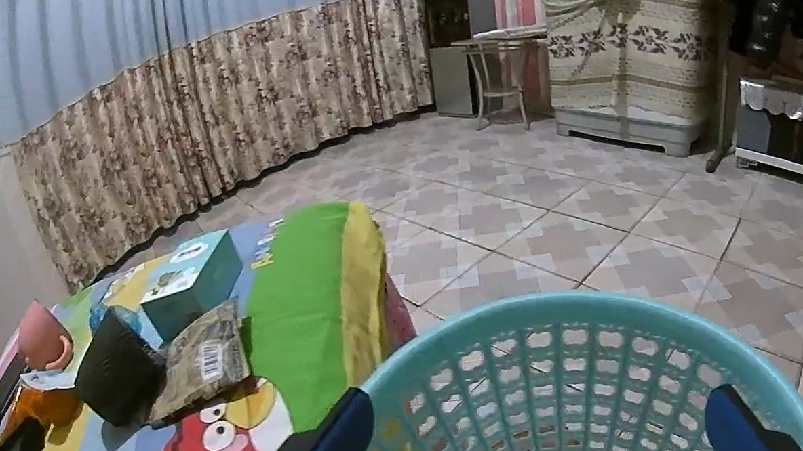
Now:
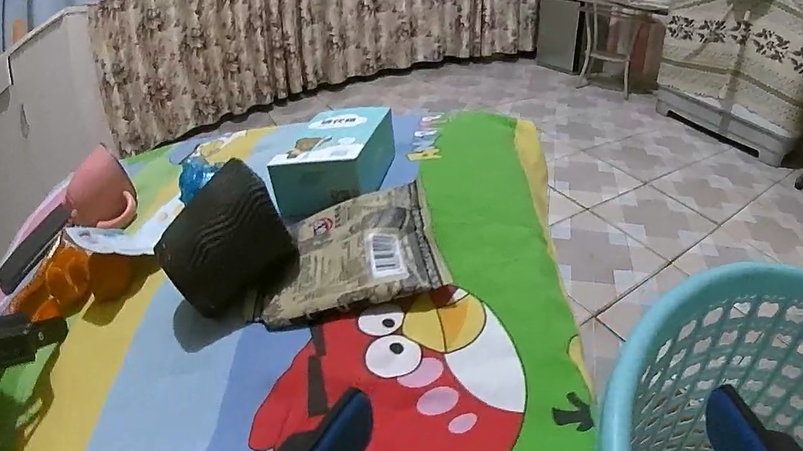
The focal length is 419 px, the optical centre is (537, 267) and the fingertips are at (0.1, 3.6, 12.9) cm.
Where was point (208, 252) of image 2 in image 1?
[103, 381]
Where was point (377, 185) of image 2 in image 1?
[221, 300]
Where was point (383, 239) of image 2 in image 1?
[211, 349]
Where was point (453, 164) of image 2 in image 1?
[281, 265]
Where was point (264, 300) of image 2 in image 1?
[150, 407]
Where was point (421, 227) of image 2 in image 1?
[237, 334]
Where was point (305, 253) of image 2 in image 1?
[170, 368]
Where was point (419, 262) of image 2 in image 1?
[231, 362]
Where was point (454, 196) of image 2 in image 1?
[277, 295]
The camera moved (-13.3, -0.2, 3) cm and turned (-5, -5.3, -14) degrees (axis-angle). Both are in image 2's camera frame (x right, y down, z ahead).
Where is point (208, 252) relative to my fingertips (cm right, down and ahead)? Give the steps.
Same point in image 1: (103, 381)
Lens distortion: too large to triangulate
Estimated depth ~ 16.6 cm
Right of the camera ~ -16.9 cm
Down from the camera ~ -0.8 cm
From the fingertips = (right, down, depth) - fingertips = (-16.9, -0.8, 16.6) - (0.1, 3.6, 12.9) = (-17.0, -4.4, 3.7) cm
If I closed now, would that point be between the fingertips? no
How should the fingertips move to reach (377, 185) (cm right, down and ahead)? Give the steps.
Same point in image 1: (221, 300)
Lens distortion: too large to triangulate
Estimated depth ~ 30.0 cm
Right of the camera ~ -12.2 cm
Down from the camera ~ -6.3 cm
From the fingertips = (right, down, depth) - fingertips = (-12.2, -6.3, 30.0) - (0.1, 3.6, 12.9) = (-12.3, -9.9, 17.1) cm
If I closed now, would that point be between the fingertips? no
